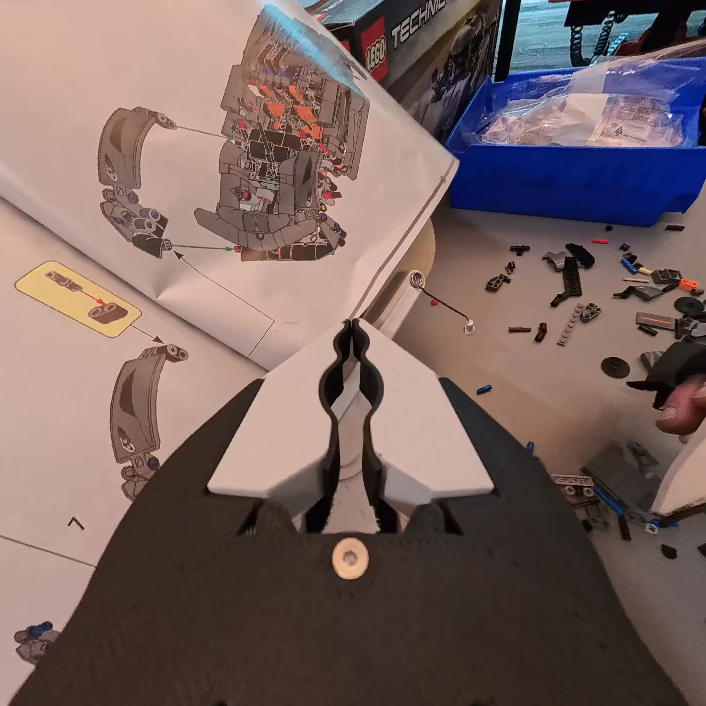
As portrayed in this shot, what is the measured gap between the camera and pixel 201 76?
150 millimetres

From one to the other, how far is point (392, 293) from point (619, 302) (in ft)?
1.076

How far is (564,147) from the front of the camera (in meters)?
0.350

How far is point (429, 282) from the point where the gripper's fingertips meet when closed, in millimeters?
306

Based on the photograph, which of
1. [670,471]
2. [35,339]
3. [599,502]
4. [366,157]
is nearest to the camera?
[35,339]

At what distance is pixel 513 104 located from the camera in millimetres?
422

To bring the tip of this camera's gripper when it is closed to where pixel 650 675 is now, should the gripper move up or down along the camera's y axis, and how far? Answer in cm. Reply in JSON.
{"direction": "down", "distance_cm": 6.0}

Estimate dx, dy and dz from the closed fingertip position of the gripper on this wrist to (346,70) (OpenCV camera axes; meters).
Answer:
(-0.004, -0.168, 0.040)

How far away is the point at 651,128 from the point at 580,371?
0.291m

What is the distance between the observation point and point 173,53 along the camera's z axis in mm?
145

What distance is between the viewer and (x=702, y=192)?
1.313 feet

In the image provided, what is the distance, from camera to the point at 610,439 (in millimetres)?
279

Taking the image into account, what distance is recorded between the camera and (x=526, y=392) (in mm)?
317

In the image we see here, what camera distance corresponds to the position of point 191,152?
14.0 cm

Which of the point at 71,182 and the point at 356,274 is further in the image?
the point at 356,274

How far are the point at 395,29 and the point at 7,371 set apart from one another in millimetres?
392

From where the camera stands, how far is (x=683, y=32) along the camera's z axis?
135.0cm

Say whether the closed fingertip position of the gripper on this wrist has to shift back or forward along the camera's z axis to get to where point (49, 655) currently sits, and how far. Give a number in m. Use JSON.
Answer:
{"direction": "back", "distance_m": 0.109}

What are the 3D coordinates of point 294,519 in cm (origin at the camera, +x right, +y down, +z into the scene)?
(-1.4, 4.0, 7.2)

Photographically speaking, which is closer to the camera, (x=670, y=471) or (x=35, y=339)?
(x=35, y=339)

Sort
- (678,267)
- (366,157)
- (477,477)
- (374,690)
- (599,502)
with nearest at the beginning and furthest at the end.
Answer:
(374,690) < (477,477) < (366,157) < (599,502) < (678,267)

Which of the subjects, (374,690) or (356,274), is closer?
(374,690)

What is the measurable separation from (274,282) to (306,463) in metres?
0.105

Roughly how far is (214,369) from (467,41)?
1.763 feet

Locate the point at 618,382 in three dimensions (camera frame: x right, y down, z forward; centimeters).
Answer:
(27.1, 3.0, 30.3)

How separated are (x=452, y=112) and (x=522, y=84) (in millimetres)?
143

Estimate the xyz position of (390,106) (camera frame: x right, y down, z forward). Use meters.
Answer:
(0.025, -0.167, 0.200)
